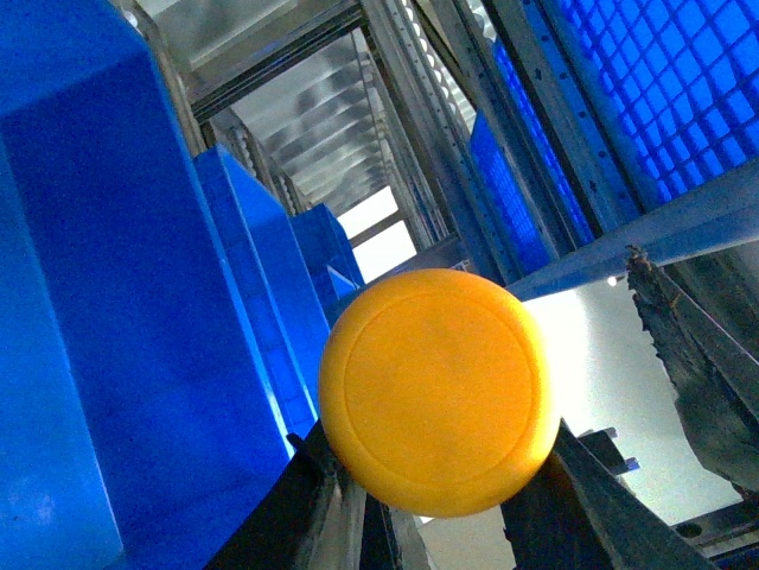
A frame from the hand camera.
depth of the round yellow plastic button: 69 mm.
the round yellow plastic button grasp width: 34 mm.
